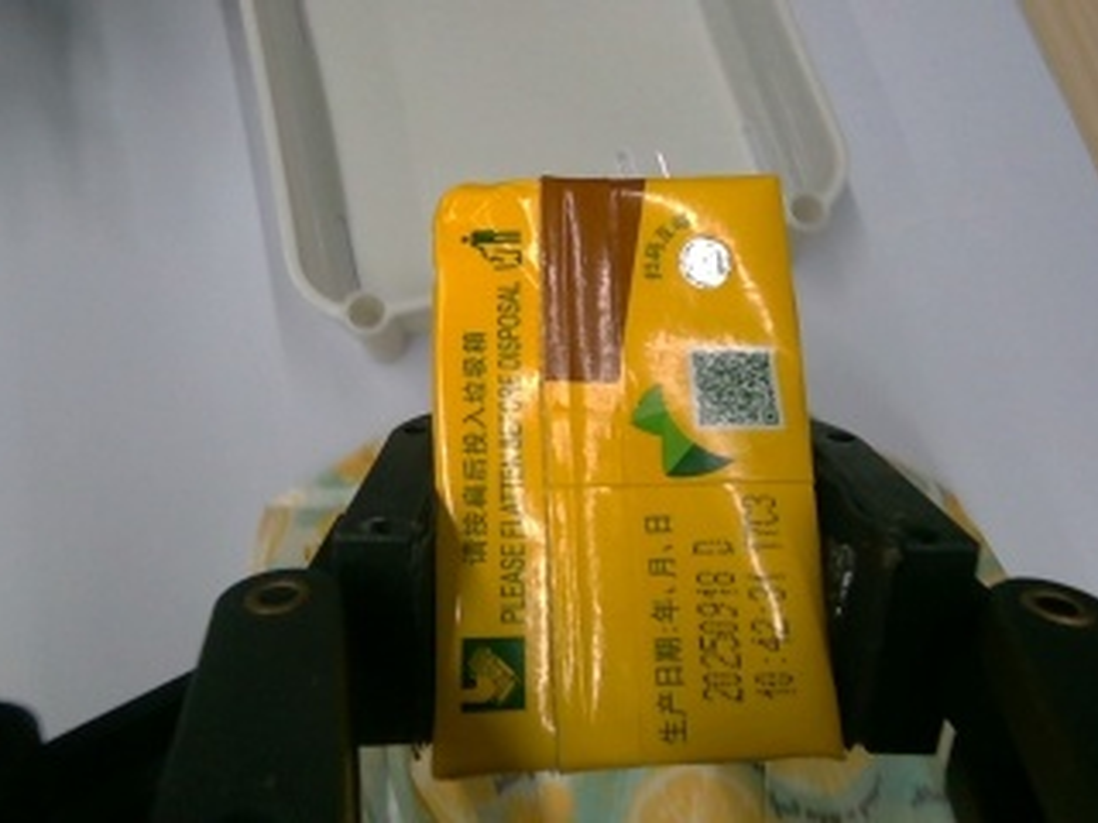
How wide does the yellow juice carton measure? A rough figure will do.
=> About 4 centimetres, judging by the image.
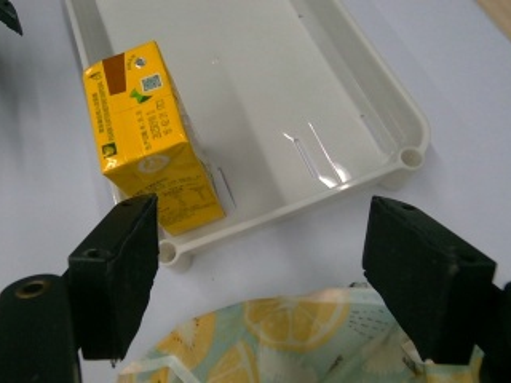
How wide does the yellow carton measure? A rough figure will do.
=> About 4 centimetres, judging by the image.
